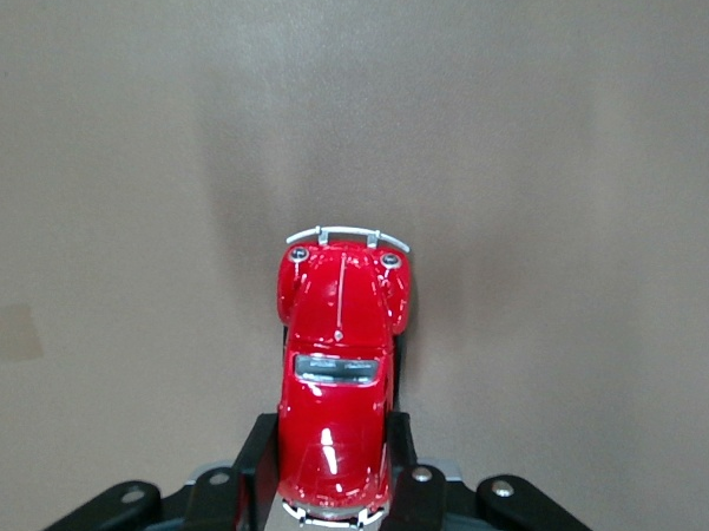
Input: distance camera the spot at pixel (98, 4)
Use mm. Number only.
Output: 162
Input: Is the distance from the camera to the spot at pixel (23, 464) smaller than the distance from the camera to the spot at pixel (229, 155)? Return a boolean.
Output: False
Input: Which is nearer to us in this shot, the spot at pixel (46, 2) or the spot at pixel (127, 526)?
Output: spot at pixel (127, 526)
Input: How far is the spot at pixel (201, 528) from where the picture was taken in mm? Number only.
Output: 91
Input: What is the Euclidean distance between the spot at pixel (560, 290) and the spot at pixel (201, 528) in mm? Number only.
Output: 138
